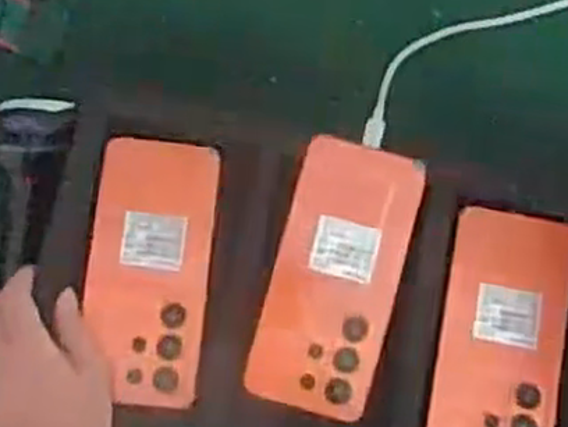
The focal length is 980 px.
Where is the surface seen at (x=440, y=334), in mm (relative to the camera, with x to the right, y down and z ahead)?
(99, 77, 636)

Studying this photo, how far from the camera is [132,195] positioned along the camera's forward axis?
63.4 centimetres

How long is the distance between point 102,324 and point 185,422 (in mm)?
80

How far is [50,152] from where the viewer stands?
25.78 inches

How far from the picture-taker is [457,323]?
0.637m

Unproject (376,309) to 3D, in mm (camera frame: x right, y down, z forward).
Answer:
(58, 60, 624)

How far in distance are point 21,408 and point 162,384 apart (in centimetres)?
9.1

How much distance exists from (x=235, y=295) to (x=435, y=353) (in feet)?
0.431

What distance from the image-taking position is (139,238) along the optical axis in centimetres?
62.9

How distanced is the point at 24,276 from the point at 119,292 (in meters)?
0.061

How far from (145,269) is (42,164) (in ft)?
0.346

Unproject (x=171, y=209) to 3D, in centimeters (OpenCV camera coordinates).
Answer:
(-7.3, -0.3, 63.4)

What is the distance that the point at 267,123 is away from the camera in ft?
2.085

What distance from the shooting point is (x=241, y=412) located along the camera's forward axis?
2.013ft

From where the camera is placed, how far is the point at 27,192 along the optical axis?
2.144 ft

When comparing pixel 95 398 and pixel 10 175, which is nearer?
pixel 95 398

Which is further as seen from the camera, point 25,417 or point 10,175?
point 10,175

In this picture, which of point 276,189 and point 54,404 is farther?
point 276,189

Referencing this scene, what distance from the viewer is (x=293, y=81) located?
630 mm

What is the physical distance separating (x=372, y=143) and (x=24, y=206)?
23.7cm

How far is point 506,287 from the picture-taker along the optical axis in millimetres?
643
